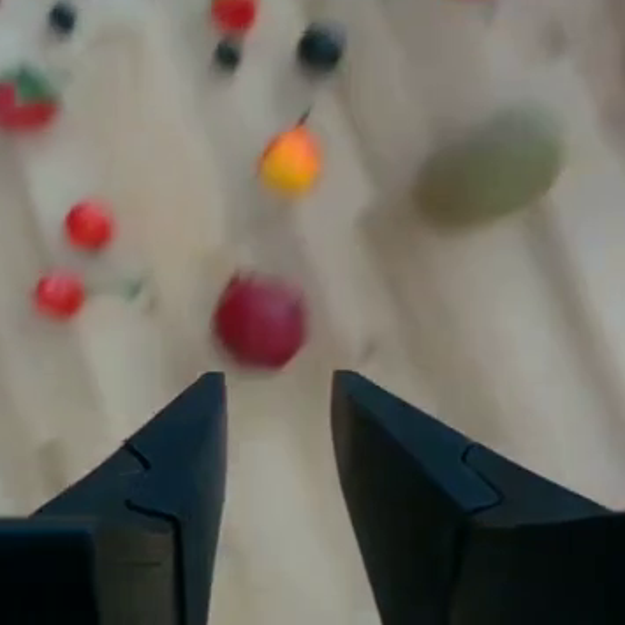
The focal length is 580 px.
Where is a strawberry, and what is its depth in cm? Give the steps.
Location: (25, 97)
Opposite edges: (26, 67), (26, 131)
Apparent size = 131 - 67 = 64 px
Actual size ≈ 3.4 cm
Depth = focal length * actual size / apparent size = 580 * 3.4 / 64 = 30.8 cm
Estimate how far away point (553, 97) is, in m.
0.313
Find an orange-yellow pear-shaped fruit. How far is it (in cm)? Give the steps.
Location: (293, 157)
Opposite edges: (278, 190), (308, 130)
Apparent size = sqrt((308 - 278)^2 + (190 - 130)^2) = 67 px
Actual size ≈ 3.5 cm
Depth = focal length * actual size / apparent size = 580 * 3.5 / 67 = 30.3 cm
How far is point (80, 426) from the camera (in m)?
0.312
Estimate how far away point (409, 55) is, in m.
0.316
